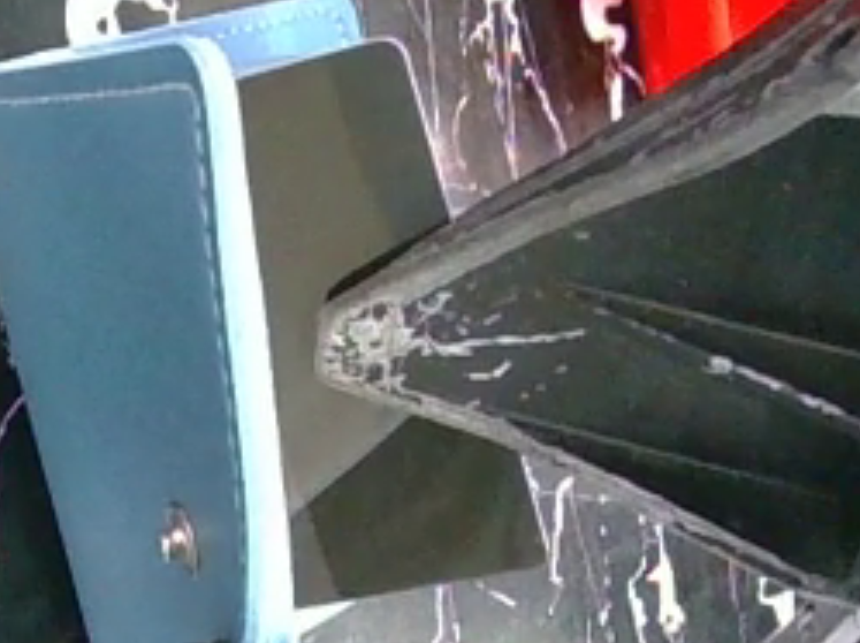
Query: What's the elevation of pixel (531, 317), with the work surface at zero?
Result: 0.061 m.
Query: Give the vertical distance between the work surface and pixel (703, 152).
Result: 0.088 m.
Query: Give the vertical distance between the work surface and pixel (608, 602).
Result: 0.000 m.
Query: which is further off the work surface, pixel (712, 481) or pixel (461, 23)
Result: Pixel (712, 481).
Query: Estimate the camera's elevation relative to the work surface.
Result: 0.168 m.
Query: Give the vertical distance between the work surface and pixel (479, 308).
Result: 0.055 m.
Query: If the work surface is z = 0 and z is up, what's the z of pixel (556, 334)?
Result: 0.064 m.
